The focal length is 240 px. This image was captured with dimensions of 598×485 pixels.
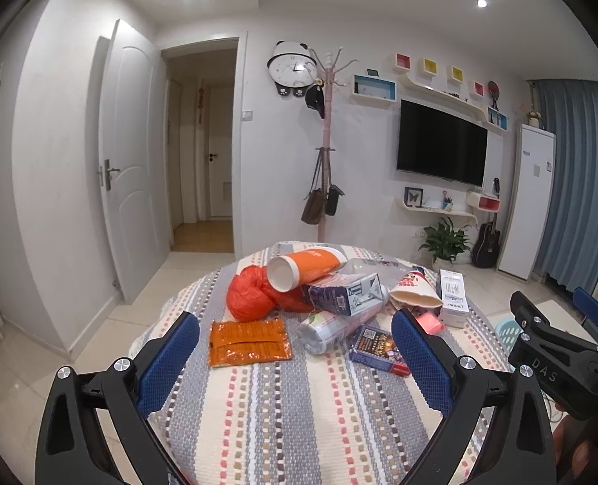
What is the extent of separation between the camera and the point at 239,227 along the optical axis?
6.578ft

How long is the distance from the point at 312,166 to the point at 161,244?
5.125 feet

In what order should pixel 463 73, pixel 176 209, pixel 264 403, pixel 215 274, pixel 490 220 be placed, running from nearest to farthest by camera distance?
pixel 264 403 < pixel 215 274 < pixel 463 73 < pixel 490 220 < pixel 176 209

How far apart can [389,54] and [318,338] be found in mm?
2215

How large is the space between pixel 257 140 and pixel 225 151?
1.581 m

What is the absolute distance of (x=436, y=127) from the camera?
1675 mm

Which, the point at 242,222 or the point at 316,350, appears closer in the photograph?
the point at 316,350

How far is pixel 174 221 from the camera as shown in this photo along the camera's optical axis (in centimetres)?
291.3

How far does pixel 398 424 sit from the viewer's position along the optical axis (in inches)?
7.58

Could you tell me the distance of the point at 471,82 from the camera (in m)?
1.521

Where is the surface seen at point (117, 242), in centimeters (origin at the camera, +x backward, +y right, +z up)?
(-130.2, -123.5, 0.7)

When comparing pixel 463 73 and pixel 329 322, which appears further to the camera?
pixel 463 73

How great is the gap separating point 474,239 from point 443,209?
2.164ft

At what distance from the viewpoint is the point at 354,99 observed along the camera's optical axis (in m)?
1.659

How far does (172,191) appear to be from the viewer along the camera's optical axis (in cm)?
283.4

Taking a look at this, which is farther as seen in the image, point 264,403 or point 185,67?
point 185,67

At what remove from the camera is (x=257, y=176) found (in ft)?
6.081

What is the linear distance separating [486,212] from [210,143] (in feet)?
11.787

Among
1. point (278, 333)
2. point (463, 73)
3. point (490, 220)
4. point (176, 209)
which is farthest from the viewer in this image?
point (176, 209)

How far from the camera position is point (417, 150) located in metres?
1.755

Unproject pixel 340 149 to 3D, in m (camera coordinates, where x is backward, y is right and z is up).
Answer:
(-1.811, 0.332, 0.739)

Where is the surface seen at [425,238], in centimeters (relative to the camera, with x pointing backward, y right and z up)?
(-210.1, 121.8, 4.0)

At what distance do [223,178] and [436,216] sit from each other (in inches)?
107.90
